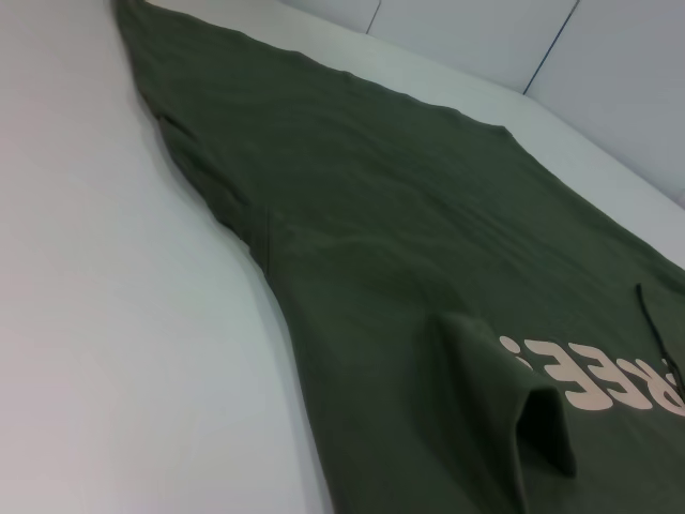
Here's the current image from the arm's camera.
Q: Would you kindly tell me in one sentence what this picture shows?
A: The picture shows a dark green cloth item with pale lettering lying on a white surface.
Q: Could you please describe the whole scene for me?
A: A dark green piece of fabric, which looks like a garment, is spread out on a smooth white surface, with part of it folded up near the bottom. Pale cream lettering is printed on the fabric at the right, running off the edge of the view. Behind the surface there are light grey panels with thin dark seams between them.
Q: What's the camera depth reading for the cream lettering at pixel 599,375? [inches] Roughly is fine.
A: 15 inches
